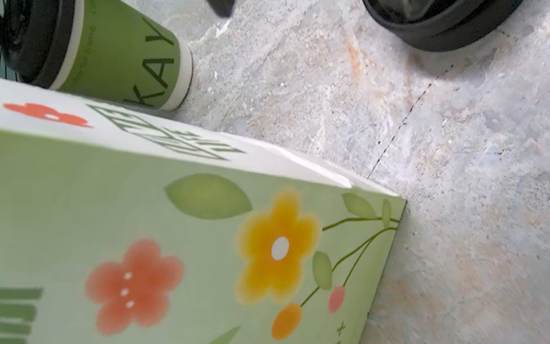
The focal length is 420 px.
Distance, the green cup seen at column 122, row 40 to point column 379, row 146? 21.4 cm
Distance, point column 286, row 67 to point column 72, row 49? 14.8 cm
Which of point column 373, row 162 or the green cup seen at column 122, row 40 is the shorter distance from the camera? Point column 373, row 162
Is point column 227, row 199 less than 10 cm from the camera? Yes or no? No
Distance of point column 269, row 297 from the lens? 16.2 cm
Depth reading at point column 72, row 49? 32.3 cm
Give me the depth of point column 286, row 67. 30.9 cm
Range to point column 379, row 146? 24.7 cm
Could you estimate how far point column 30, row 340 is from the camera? 10.8 cm
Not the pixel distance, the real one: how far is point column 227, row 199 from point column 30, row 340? 6.4 cm
